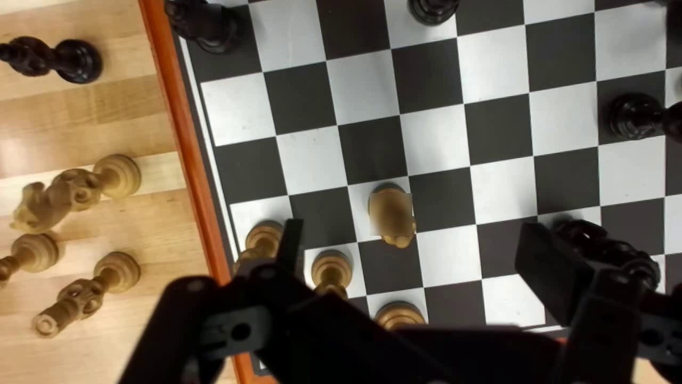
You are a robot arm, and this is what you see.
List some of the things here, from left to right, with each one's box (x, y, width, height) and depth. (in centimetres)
1. black chess piece: [0, 36, 102, 48], 24.8 cm
2. wooden chess piece: [0, 234, 59, 55], 28.1 cm
3. wooden chess piece: [10, 155, 131, 79], 20.3 cm
4. wooden chess piece: [32, 252, 109, 86], 28.5 cm
5. black chess piece: [164, 0, 78, 54], 20.9 cm
6. chess board: [174, 0, 508, 334], 24.4 cm
7. wooden chess piece: [233, 221, 50, 53], 25.6 cm
8. wooden chess piece: [311, 250, 41, 49], 25.8 cm
9. wooden chess piece: [368, 183, 48, 66], 22.4 cm
10. black chess piece: [555, 220, 106, 70], 22.6 cm
11. black chess piece: [606, 93, 76, 49], 22.7 cm

